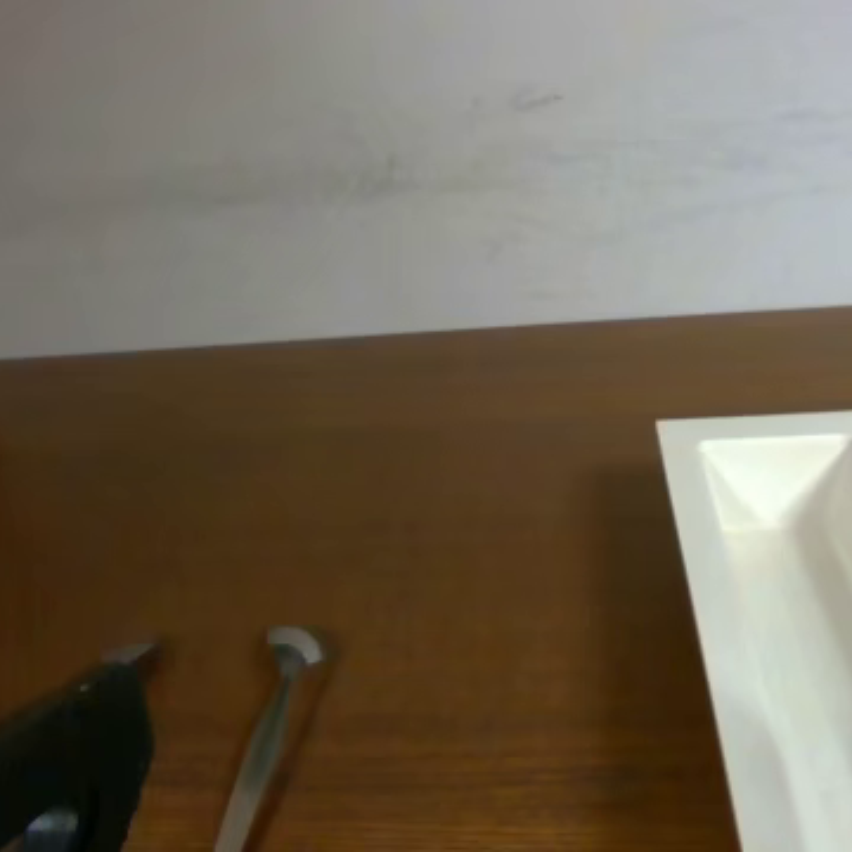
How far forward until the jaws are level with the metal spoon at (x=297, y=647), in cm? roughly 18.7 cm
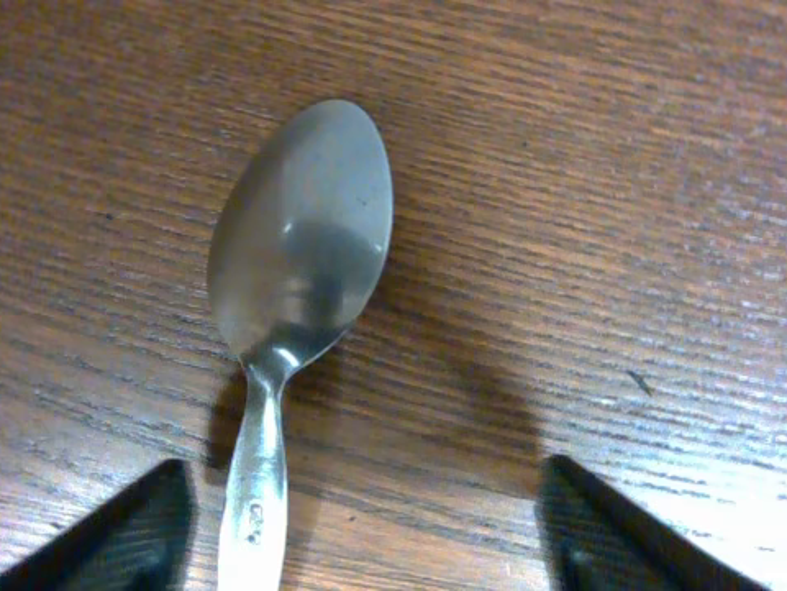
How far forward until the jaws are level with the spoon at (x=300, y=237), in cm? roughly 0.7 cm
